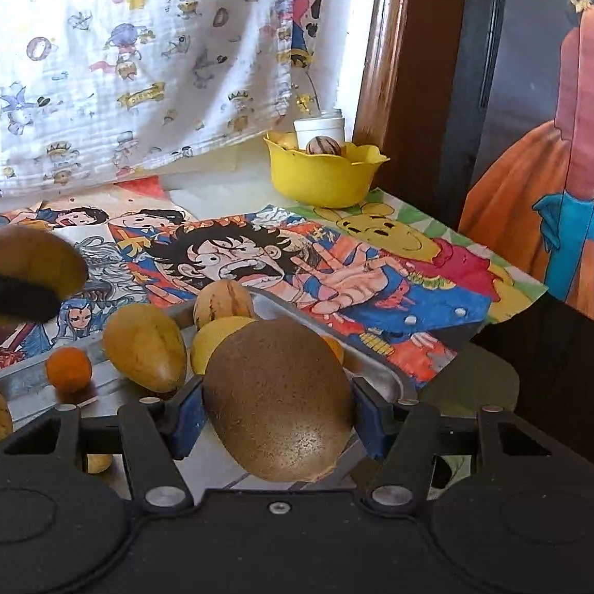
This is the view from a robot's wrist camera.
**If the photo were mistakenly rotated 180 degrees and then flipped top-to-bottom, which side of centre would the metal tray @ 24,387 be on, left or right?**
Right

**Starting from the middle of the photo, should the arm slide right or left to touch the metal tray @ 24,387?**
Left

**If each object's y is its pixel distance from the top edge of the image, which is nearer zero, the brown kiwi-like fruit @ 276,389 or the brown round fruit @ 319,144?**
The brown round fruit

